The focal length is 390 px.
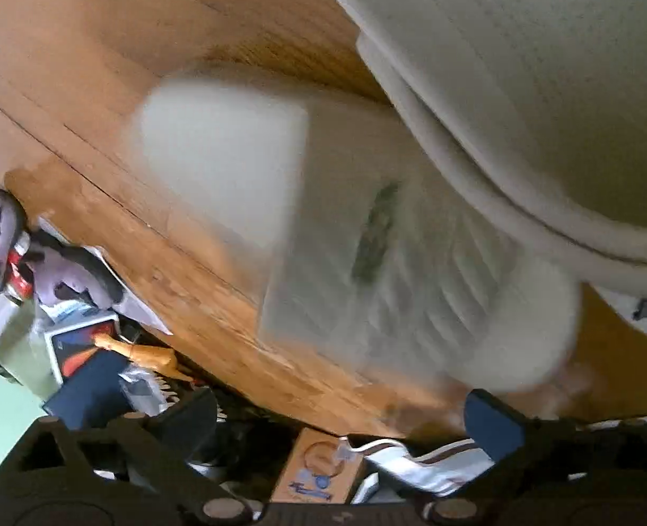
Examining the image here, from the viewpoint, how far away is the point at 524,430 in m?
0.078

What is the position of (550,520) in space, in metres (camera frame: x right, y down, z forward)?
(0.034, 0.038, 0.044)

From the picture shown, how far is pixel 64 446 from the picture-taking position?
63 mm

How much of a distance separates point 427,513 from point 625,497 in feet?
0.119

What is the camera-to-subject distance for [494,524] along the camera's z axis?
4.5 centimetres

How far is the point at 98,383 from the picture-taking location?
79.0 cm

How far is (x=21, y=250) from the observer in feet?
2.064

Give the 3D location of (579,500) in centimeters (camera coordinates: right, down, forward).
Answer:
(4.2, 3.8, 4.7)

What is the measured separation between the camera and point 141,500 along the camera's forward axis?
0.171ft

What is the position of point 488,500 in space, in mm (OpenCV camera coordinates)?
(26, 37, 51)

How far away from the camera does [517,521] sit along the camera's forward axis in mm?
45

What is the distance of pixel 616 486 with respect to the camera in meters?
0.048

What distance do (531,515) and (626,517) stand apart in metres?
0.018

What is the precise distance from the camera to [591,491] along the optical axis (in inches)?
1.90
